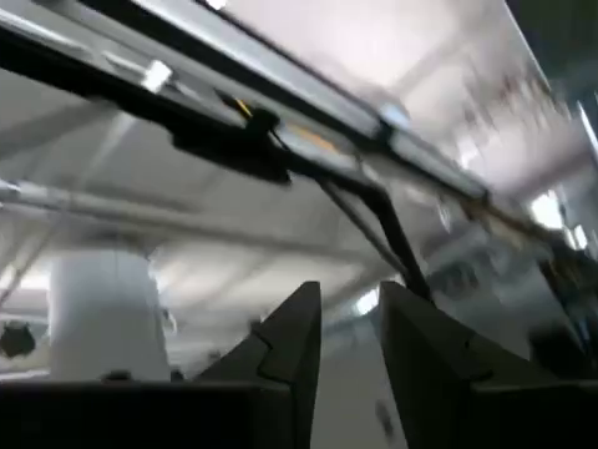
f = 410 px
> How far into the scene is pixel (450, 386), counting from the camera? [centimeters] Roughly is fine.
Around 7 cm
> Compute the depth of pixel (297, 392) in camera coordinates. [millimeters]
Around 63 mm
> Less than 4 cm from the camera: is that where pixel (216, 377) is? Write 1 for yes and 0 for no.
0
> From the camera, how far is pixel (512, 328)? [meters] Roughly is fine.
Around 4.83 m
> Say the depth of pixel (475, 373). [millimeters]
Around 61 mm
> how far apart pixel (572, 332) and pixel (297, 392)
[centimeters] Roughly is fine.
Around 578 cm
